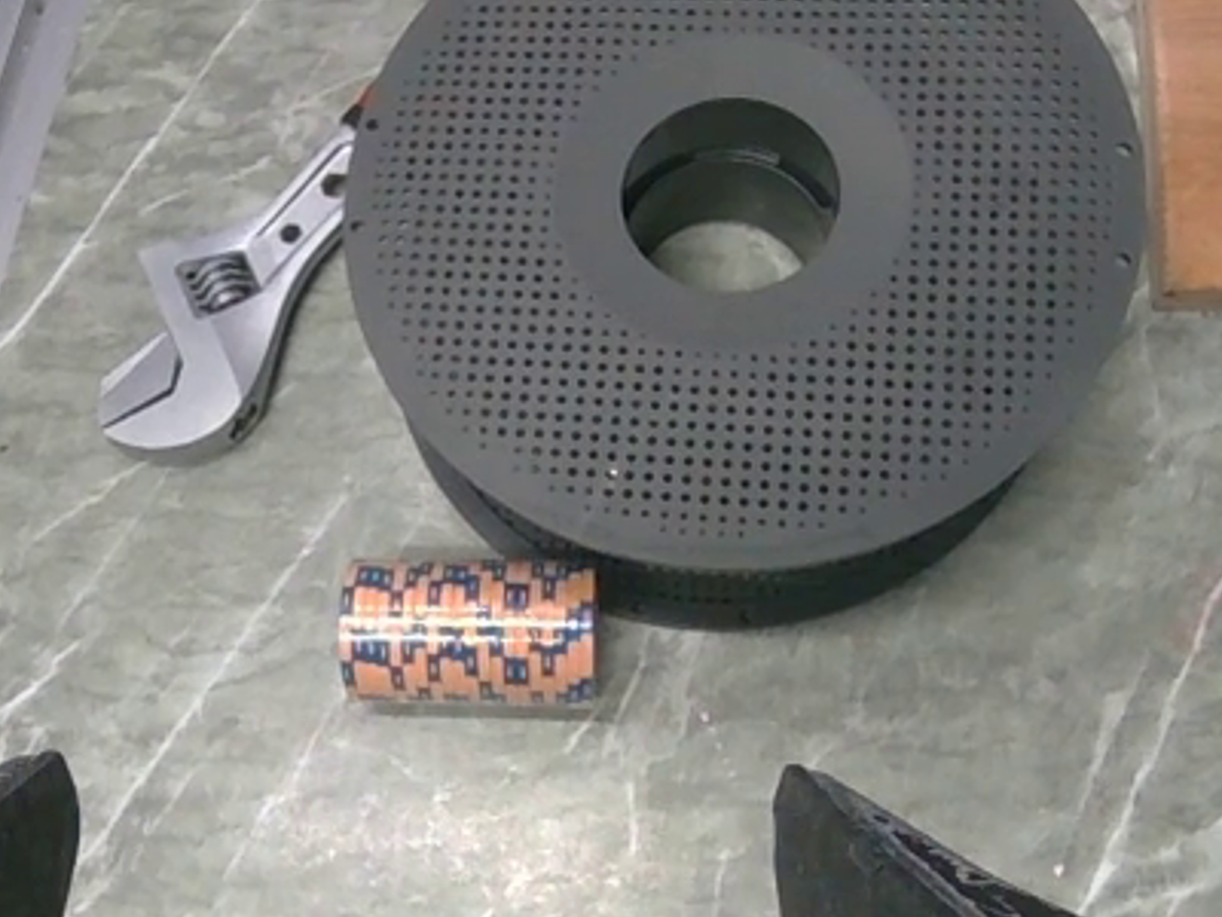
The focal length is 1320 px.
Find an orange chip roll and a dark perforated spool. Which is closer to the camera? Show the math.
Orange chip roll: pixel (468, 634), depth ~ 34.5 cm
Dark perforated spool: pixel (746, 233), depth ~ 39.9 cm
Compare the depths: 34.5 < 39.9
Answer: orange chip roll
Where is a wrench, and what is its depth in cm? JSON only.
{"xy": [221, 356], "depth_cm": 40.0}
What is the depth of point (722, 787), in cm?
36.6
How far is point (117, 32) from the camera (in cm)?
44.7
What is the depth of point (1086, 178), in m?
0.320
